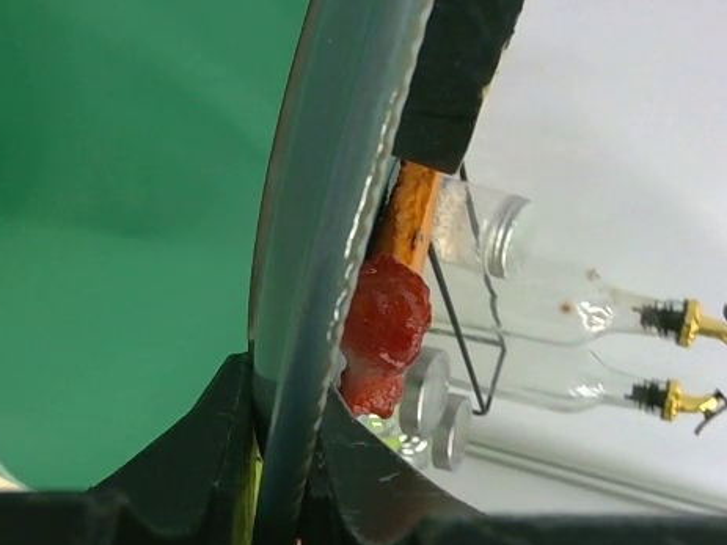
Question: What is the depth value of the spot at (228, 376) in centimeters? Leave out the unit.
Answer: 12.7

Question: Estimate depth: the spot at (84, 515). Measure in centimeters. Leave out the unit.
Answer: 3.2

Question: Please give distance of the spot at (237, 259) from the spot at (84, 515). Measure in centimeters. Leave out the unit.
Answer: 27.5

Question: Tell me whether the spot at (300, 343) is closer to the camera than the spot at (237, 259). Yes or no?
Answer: yes

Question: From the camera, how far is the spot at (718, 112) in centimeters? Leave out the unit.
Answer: 64.4

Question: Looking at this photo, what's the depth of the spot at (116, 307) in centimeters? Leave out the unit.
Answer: 29.0

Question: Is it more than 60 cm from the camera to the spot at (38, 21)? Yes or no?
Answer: no

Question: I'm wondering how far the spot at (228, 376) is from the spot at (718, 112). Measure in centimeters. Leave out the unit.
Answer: 63.7

